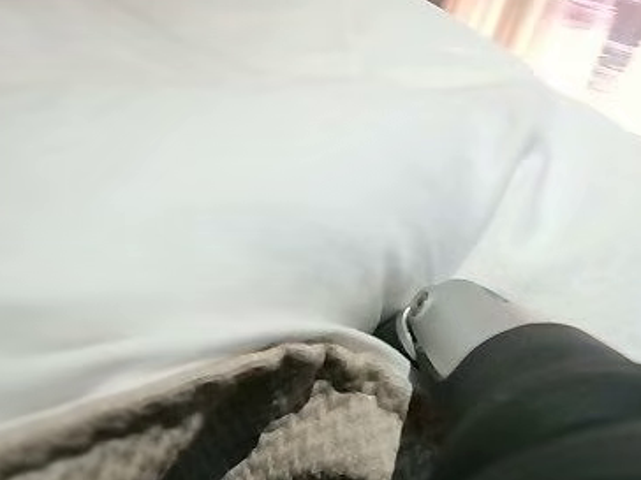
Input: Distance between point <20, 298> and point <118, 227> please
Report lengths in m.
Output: 0.024 m
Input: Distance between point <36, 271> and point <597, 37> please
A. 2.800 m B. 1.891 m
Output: A
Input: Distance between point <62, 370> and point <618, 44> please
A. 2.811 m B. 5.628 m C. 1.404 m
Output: A
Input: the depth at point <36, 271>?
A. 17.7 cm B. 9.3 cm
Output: B
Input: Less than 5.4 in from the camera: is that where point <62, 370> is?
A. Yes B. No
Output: A
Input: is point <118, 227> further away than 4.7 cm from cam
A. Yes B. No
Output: A
